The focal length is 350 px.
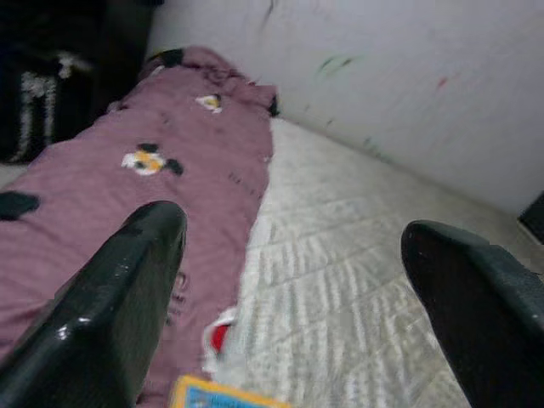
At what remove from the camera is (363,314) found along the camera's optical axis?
0.663 metres

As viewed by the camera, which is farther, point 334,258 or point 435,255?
point 334,258

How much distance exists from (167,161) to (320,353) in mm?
508

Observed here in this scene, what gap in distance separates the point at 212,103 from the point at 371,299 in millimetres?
764

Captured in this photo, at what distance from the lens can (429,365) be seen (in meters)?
0.623

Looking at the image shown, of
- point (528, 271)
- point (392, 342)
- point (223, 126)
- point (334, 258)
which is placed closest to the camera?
point (528, 271)

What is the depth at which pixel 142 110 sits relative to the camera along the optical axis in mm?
909

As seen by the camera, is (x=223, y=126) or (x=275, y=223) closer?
(x=275, y=223)

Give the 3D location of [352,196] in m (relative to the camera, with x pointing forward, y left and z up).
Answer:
(1.075, -0.244, 0.020)

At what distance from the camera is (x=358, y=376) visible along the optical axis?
0.543m

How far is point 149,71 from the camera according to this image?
124.7 cm

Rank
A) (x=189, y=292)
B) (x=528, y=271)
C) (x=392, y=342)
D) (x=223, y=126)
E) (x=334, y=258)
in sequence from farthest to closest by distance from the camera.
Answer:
(x=223, y=126) → (x=334, y=258) → (x=392, y=342) → (x=189, y=292) → (x=528, y=271)

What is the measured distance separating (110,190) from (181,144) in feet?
0.916

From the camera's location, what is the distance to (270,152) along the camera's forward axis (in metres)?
1.043

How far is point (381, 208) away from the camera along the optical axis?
3.585 feet

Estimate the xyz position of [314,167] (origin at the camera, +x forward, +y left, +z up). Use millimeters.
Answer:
(1134, -132, 115)

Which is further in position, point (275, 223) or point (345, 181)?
point (345, 181)

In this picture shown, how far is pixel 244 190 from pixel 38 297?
1.583ft

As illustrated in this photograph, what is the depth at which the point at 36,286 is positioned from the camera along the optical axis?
423 mm

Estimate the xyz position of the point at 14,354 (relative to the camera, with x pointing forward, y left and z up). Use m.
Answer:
(0.051, 0.038, -0.022)

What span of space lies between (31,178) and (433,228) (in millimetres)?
669

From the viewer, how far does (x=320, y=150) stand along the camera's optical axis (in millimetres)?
1292

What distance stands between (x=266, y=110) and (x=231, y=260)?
0.816 m
